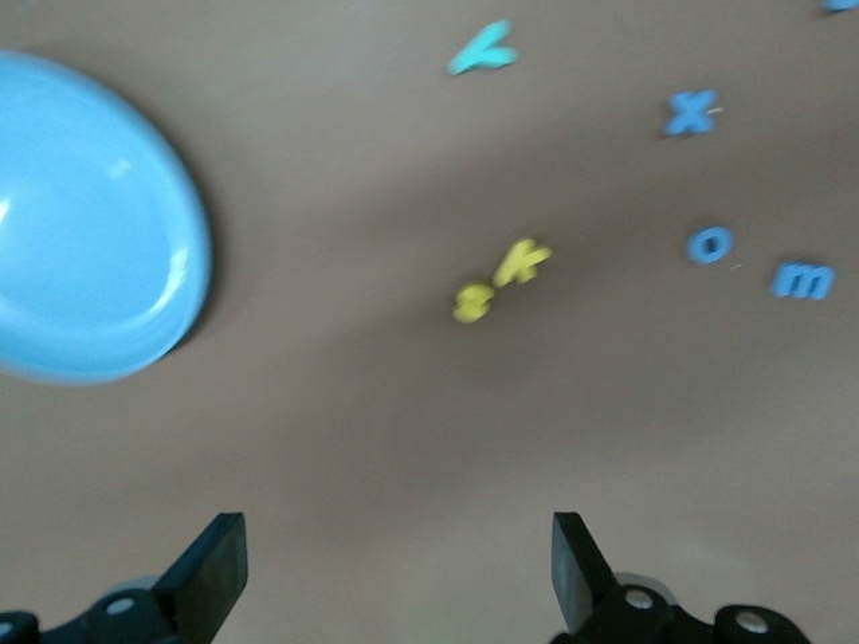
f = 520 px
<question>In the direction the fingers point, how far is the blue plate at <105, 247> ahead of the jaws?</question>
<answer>Still 18.0 cm.</answer>
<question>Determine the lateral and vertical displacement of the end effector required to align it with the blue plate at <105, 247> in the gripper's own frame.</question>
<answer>It's 20.3 cm to the left and 9.9 cm up.</answer>
